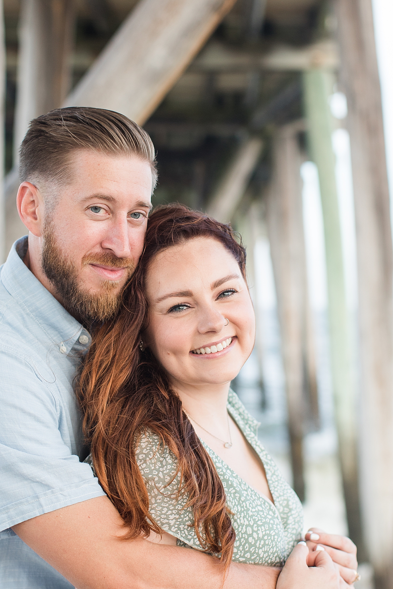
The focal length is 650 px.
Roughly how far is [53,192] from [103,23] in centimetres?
514

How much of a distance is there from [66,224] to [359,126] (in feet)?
9.46

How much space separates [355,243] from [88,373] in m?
2.82

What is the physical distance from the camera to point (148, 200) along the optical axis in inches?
59.6

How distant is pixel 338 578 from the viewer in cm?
144

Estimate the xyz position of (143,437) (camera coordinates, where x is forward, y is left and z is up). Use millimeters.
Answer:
(1319, 108, -293)

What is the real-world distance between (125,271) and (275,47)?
17.5 feet

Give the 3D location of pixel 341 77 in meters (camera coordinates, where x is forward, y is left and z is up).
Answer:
(3.96, -0.86, 1.28)

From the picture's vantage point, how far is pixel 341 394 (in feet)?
19.2

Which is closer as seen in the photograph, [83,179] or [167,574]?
[167,574]

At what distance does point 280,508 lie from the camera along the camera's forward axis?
1.54 metres

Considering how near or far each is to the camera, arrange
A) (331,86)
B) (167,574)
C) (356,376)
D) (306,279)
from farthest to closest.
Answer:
1. (306,279)
2. (331,86)
3. (356,376)
4. (167,574)

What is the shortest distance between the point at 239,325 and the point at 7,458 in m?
0.66

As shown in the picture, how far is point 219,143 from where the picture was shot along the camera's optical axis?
1061 cm

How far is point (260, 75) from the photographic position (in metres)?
7.75

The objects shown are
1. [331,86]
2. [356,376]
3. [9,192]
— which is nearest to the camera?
[9,192]

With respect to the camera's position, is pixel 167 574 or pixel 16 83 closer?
pixel 167 574

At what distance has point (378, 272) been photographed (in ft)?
12.5

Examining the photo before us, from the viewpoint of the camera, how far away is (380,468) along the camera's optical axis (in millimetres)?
3784

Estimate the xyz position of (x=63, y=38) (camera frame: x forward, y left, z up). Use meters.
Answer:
(3.59, 0.73, 1.40)

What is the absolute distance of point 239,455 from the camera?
1.57 meters

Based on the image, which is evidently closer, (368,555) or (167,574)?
(167,574)

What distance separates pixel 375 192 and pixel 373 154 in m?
0.23
